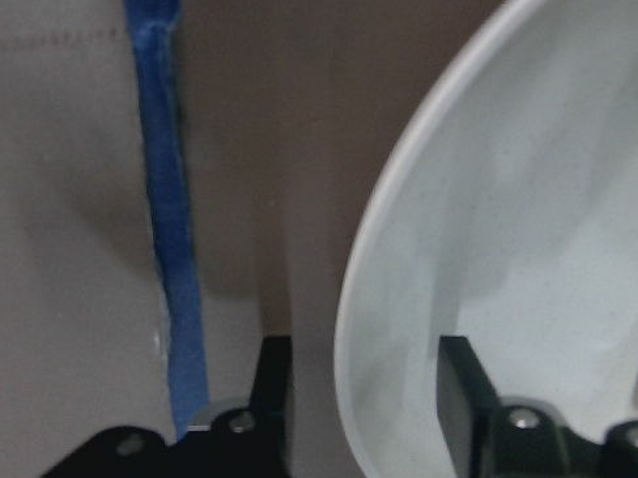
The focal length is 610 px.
Input: Range to the point at 143,93 (mm)?
Output: 121
Input: How far is the point at 445,106 from where the picture was taken (mm)?
Output: 119
Input: The point at 103,362 — depth (mm)?
Output: 156
Input: I'm trying to figure out if the point at 383,213 or the point at 403,318 is closer to the camera. Which?
Output: point at 383,213
Input: I want to know how far the point at 383,213 is from the point at 585,182. Measure in mm.
Output: 61
Input: Depth reading at the point at 590,238 (mm)?
Output: 154
